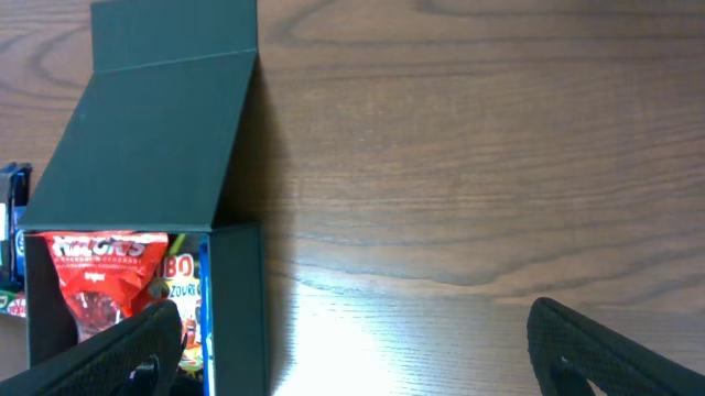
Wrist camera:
Say which is nearer to the lens: the spot at pixel column 555, row 241 or the spot at pixel column 69, row 171.
a) the spot at pixel column 555, row 241
b) the spot at pixel column 69, row 171
a)
Does the spot at pixel column 602, row 373 or the spot at pixel column 317, row 349 sit farther from the camera?
a) the spot at pixel column 602, row 373
b) the spot at pixel column 317, row 349
b)
distance from camera to the spot at pixel column 51, row 145?
a) 0.846 m
b) 0.411 m
b)
Next, the distance between the spot at pixel column 317, row 349 and the spot at pixel column 442, row 235.
a) 0.083 m
b) 0.303 m
c) 0.581 m
d) 0.158 m
d)
Along the viewing direction, how far away is the spot at pixel column 280, row 132?
a) 0.506 m
b) 0.340 m
c) 0.752 m
b)
How far away does the spot at pixel column 442, row 235 sit from the point where this was shot?
a) 2.144 m
b) 0.585 m
c) 0.306 m
d) 1.120 m
c)
